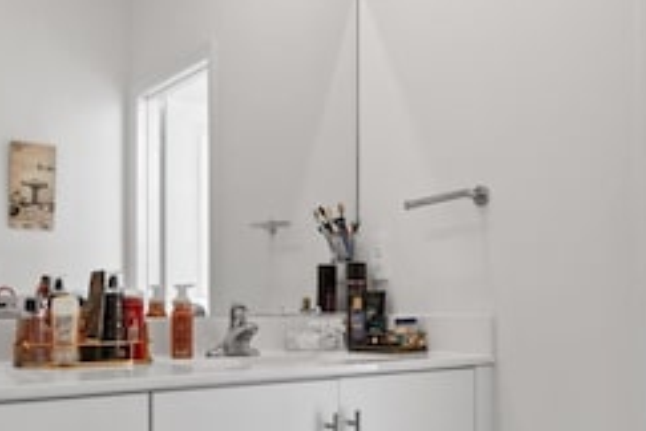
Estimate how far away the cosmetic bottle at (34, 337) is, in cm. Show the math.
Edge pixels: (32, 298), (32, 367)
True size ≈ 14.9 cm
Size in pixels = 367 - 298 = 69 px
Focal length ≈ 730 px
Depth = focal length * true size / size in pixels = 730 * 14.9 / 69 = 157.6 cm
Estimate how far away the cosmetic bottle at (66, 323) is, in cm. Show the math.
Edge pixels: (63, 280), (66, 366)
True size ≈ 18.9 cm
Size in pixels = sqrt((66 - 63)^2 + (366 - 280)^2) = 86 px
Depth = focal length * true size / size in pixels = 730 * 18.9 / 86 = 160.4 cm
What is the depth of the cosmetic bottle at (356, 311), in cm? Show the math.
Edge pixels: (357, 261), (355, 349)
True size ≈ 25.0 cm
Size in pixels = sqrt((357 - 355)^2 + (349 - 261)^2) = 88 px
Depth = focal length * true size / size in pixels = 730 * 25.0 / 88 = 207.4 cm
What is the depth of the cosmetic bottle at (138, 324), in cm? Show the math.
Edge pixels: (133, 294), (139, 363)
True size ≈ 16.5 cm
Size in pixels = sqrt((139 - 133)^2 + (363 - 294)^2) = 69 px
Depth = focal length * true size / size in pixels = 730 * 16.5 / 69 = 174.6 cm
